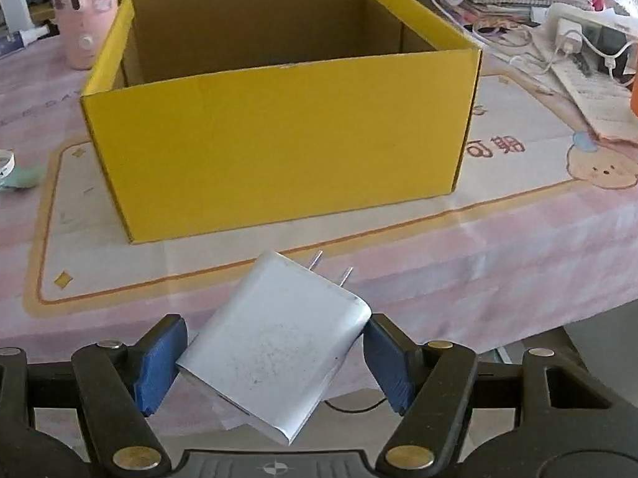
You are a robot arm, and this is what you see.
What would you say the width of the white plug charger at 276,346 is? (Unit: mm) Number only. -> 37
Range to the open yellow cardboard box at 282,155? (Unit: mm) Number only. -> 280
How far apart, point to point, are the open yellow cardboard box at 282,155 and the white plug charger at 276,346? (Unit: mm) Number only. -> 173
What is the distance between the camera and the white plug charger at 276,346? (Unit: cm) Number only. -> 12.2
